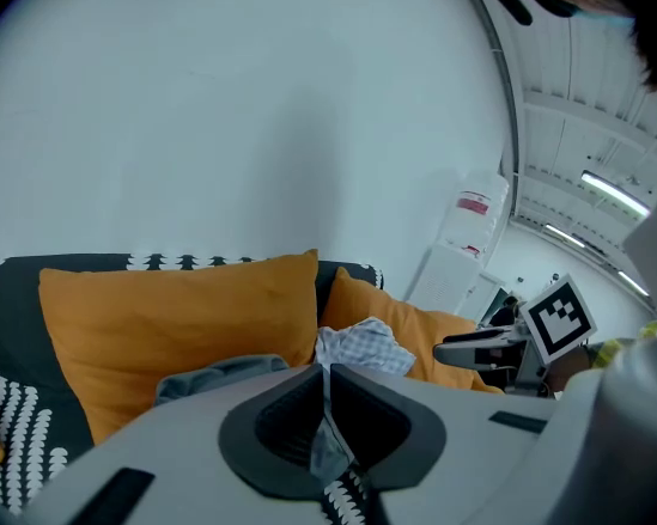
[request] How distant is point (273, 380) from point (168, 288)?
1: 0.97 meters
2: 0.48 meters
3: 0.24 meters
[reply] 3
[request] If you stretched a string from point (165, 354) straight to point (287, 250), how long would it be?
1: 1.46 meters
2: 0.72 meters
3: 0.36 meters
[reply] 3
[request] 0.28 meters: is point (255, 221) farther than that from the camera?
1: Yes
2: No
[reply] 1
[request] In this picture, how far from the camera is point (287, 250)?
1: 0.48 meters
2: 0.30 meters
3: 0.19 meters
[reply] 1
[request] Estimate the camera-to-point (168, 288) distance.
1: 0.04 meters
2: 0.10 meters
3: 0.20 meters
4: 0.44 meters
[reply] 3
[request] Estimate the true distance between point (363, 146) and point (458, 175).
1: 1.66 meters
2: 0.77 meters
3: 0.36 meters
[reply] 2
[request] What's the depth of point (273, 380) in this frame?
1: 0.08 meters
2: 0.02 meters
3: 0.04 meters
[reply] 1
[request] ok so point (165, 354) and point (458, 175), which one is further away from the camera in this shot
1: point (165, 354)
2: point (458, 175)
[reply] 2
